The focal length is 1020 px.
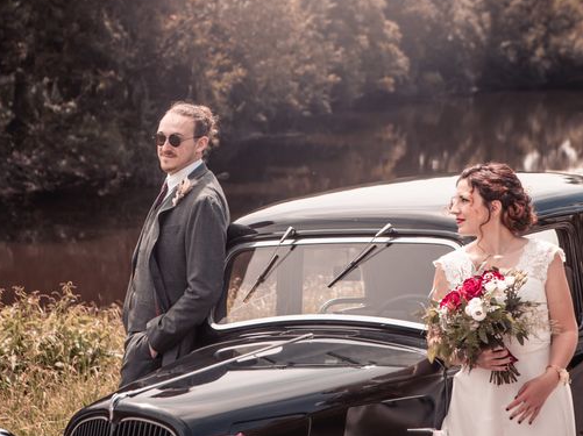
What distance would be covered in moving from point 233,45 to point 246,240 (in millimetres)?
31004

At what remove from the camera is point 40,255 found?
20845mm

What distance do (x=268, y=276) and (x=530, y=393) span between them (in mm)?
1445

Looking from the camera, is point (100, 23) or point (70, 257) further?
point (100, 23)

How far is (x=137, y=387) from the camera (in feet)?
13.5

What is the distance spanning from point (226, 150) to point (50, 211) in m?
15.5

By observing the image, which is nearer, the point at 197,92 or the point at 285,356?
the point at 285,356

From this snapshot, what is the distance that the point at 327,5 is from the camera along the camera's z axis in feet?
181

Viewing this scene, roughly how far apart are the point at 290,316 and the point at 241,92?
120 feet

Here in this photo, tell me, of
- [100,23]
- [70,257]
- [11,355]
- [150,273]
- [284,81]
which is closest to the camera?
[150,273]

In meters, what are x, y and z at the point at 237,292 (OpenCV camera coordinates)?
(-0.27, 0.37, 5.06)

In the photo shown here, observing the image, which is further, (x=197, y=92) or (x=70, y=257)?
(x=197, y=92)

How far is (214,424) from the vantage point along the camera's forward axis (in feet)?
12.4

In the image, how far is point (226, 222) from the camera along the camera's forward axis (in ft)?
16.8

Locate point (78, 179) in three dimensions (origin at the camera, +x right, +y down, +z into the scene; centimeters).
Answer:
(-630, -114, 3018)

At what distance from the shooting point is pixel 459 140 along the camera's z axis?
47.5 meters

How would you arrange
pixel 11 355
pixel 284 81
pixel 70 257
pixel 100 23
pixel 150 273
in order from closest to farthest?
1. pixel 150 273
2. pixel 11 355
3. pixel 70 257
4. pixel 100 23
5. pixel 284 81

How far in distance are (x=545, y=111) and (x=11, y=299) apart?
55234 mm

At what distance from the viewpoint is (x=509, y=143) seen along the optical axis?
4576 cm

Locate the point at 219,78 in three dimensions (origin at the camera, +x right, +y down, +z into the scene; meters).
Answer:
(-2.67, -5.16, 37.74)

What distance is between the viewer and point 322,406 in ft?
13.2

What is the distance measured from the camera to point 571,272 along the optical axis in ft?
16.5

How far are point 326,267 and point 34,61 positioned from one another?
85.4ft
